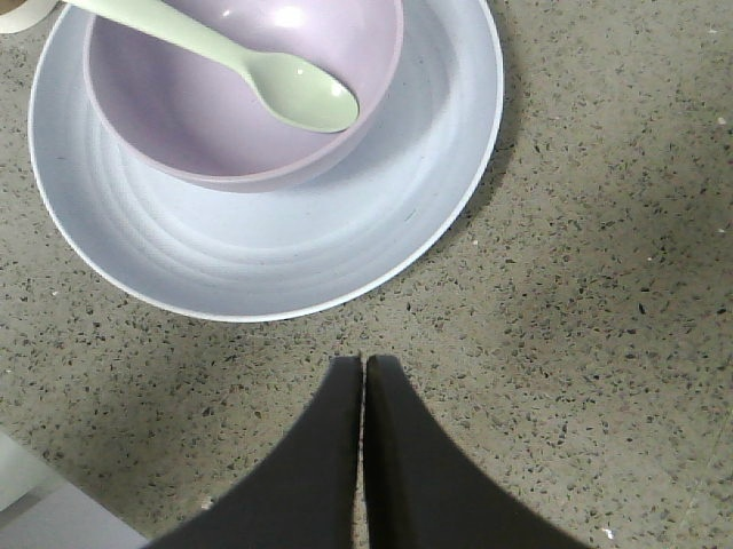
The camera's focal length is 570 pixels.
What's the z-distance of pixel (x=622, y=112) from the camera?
10.8 inches.

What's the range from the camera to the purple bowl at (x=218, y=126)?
11.0 inches.

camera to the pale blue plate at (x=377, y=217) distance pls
10.3 inches.

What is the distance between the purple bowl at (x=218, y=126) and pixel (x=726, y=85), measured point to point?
9.8 inches.

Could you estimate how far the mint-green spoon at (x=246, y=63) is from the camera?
10.1 inches.

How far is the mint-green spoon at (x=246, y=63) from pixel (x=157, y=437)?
6.9 inches.

